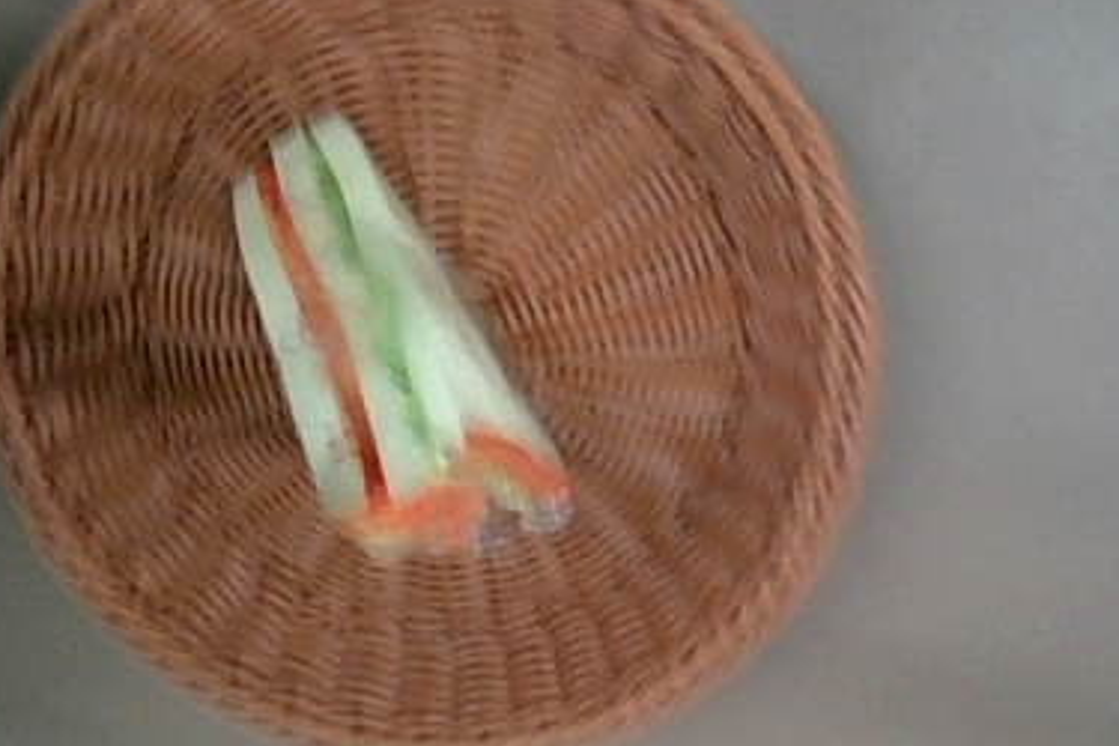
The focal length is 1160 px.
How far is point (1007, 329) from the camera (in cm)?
42.0
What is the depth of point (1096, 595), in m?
0.453
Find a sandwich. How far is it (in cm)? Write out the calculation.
Location: (386, 377)
Edges: (291, 409), (464, 302)
Size in pixels = √((464 − 291)² + (409 − 302)²) = 203 px
True size ≈ 6.0 cm
Distance from the camera = focal length × true size / size in pixels = 1160 × 6.0 / 203 = 34.3 cm
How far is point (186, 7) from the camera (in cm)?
35.0
